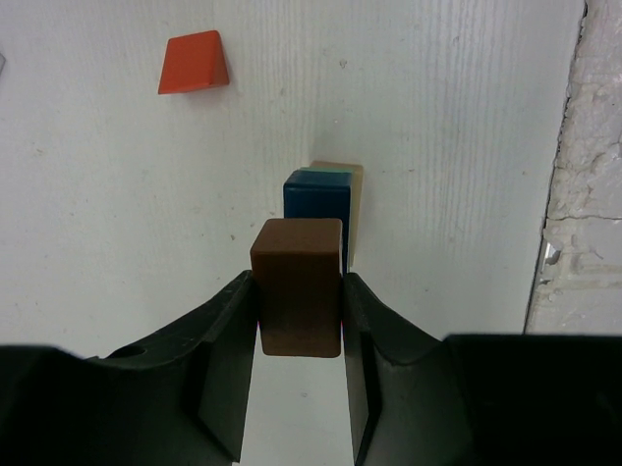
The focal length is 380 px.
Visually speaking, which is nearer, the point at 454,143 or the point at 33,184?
the point at 454,143

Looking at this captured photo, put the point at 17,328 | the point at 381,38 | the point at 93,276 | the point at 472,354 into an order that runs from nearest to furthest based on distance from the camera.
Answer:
1. the point at 472,354
2. the point at 381,38
3. the point at 93,276
4. the point at 17,328

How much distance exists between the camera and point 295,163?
0.730 ft

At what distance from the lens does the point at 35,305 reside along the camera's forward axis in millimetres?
289

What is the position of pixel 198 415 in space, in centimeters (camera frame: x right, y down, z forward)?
(-2.2, 3.5, 7.4)

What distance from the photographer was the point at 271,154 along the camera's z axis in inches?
8.77

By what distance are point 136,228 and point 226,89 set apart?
0.110 meters

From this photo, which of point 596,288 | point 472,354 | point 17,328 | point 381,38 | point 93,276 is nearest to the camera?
point 472,354

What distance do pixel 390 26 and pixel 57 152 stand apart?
21.2cm

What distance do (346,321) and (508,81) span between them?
154mm

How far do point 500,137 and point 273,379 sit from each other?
0.724ft

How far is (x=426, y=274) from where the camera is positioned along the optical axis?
236mm

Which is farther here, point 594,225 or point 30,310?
point 30,310

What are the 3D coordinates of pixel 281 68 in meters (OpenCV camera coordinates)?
(-0.016, -0.088, 0.205)

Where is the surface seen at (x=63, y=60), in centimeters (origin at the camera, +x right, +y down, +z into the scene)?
(-14.1, -9.9, 21.9)

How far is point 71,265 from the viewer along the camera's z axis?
10.68 inches

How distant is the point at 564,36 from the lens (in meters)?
0.181

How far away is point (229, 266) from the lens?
254mm

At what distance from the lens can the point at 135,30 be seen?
0.684 ft

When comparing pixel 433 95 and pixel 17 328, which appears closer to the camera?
pixel 433 95

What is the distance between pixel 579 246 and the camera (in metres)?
0.211

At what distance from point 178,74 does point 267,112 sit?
49mm
